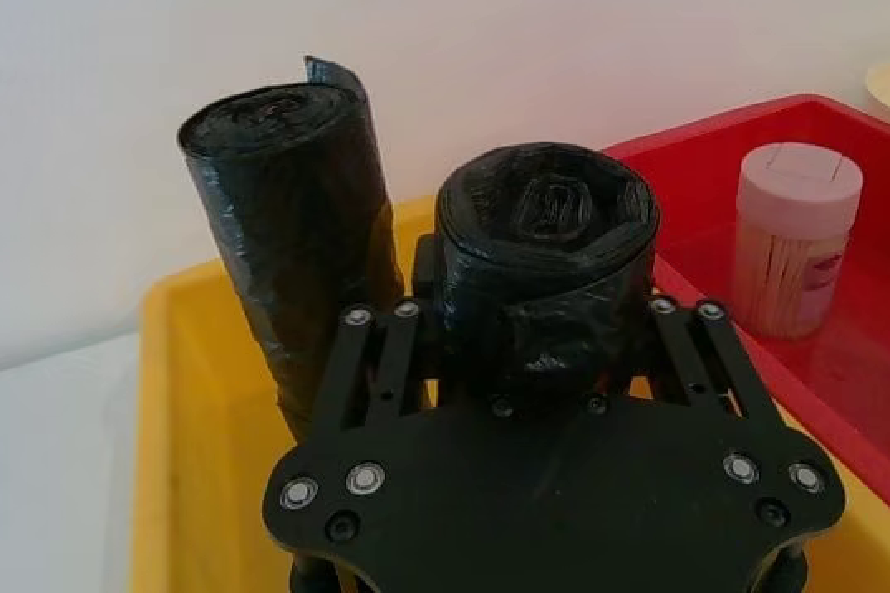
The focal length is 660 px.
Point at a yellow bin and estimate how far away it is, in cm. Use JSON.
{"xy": [212, 439], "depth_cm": 25.7}
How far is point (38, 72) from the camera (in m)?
0.281
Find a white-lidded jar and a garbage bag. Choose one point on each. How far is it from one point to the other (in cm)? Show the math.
White-lidded jar: pixel (798, 188), depth: about 27.1 cm
Garbage bag: pixel (282, 158), depth: about 15.4 cm
Gap in the image plane: about 17.1 cm
Depth gap = 27.1 - 15.4 = 11.7 cm
Total distance = sqrt(gap in the image plane^2 + depth gap^2) = sqrt(17.1^2 + 11.7^2) = 20.7 cm
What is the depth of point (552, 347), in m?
0.118
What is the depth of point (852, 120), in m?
0.347
